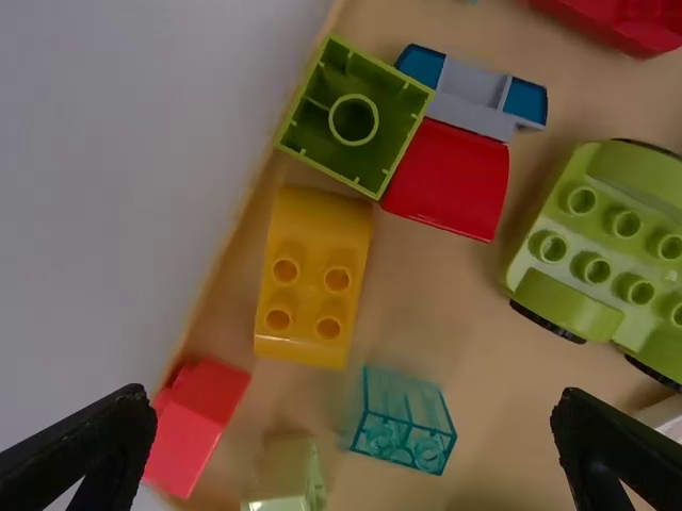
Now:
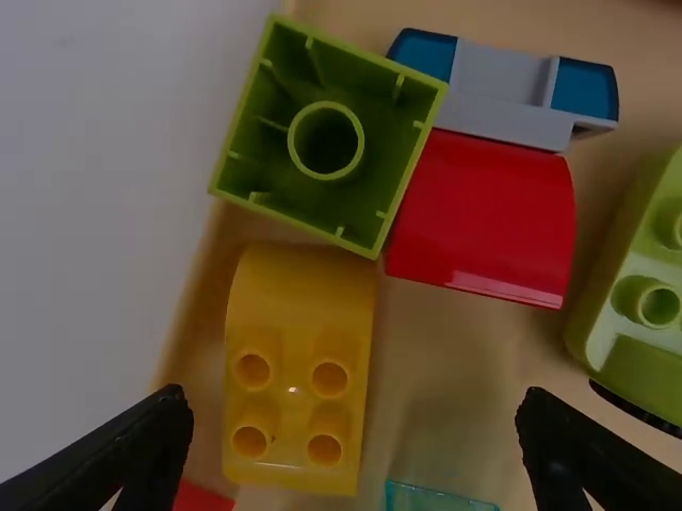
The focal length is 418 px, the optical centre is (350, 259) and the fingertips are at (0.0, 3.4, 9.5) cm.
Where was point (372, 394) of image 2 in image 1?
[360, 302]
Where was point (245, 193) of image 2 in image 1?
[297, 148]
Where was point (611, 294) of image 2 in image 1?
[527, 241]
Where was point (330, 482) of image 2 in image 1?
[329, 356]
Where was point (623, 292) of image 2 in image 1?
[535, 240]
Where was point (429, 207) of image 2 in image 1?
[416, 170]
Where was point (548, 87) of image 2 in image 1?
[502, 97]
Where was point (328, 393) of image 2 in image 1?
[335, 289]
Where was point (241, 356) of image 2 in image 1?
[277, 260]
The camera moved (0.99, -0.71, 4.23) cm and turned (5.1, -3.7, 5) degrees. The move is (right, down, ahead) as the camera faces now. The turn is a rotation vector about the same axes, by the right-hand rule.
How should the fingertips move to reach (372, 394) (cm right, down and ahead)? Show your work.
Match in image 1: (360, 302)
Lens distortion: small
Without the rotation = (360, 302) rotated by (-5.1, 3.7, -5) degrees = (393, 338)
Disparity in y = 338 - 394 = -56 px
Pixels from centre = 338 - 259 = 79 px
Depth = (focal length * move down - pixels from centre * move ahead) / disparity = (418 * (-0.71) - 79 * 4.23) / (-56) = (-296.78 - 334.17) / (-56) = -630.95 / (-56) = 11.3 cm
Right of the camera = (x - centre x) * depth / focal length = (372 - 350) * 11.3 / 418 = 0.6 cm
Down from the camera = (y - centre y) * depth / focal length = (394 - 259) * 11.3 / 418 = 3.6 cm
From the fingertips = (right, down, depth) - fingertips = (0.6, 3.6, 11.3) - (0.0, 3.4, 9.5) = (0.6, 0.2, 1.8) cm
Between the fingers? no
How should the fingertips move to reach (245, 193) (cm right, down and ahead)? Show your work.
Match in image 1: (297, 148)
Lens distortion: small
Without the rotation = (297, 148) rotated by (-5.1, 3.7, -5) degrees = (317, 191)
Disparity in x = 317 - 245 = 72 px
Pixels from centre = 317 - 350 = -33 px
Depth = (focal length * move right - pixels from centre * move ahead) / disparity = (418 * 0.99 - (-33) * 4.23) / 72 = (413.82 - (-139.59)) / 72 = 553.41 / 72 = 7.7 cm
Right of the camera = (x - centre x) * depth / focal length = (245 - 350) * 7.7 / 418 = -1.9 cm
Down from the camera = (y - centre y) * depth / focal length = (193 - 259) * 7.7 / 418 = -1.2 cm
From the fingertips = (right, down, depth) - fingertips = (-1.9, -1.2, 7.7) - (0.0, 3.4, 9.5) = (-1.9, -4.6, -1.8) cm
Between the fingers? no
